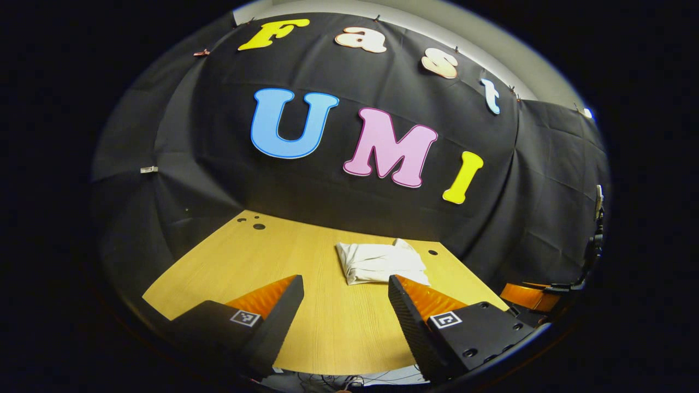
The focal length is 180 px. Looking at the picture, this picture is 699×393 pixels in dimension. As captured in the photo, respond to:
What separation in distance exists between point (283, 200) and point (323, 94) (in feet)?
1.771

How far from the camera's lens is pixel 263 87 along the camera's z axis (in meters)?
0.493

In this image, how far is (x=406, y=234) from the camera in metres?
0.867

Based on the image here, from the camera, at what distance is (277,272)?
1.547ft

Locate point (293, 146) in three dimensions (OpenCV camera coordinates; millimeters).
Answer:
(-213, -233, 617)

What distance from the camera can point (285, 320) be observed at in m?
0.087

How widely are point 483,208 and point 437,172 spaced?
432 mm

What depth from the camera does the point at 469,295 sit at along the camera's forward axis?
0.468 m

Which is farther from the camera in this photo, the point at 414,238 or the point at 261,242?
the point at 414,238

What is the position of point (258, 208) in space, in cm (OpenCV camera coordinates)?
(-44.6, 4.8, 77.4)

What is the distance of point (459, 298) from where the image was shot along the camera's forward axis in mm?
459

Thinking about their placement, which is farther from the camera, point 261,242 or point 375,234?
point 375,234

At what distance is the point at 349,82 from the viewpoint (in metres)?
0.524

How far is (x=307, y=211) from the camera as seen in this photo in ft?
2.572

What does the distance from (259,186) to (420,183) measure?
2.364ft

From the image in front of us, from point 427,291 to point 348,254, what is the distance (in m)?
0.518

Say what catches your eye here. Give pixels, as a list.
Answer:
- small black-and-white marker square (243, 317)
- tiny white tag (149, 170)
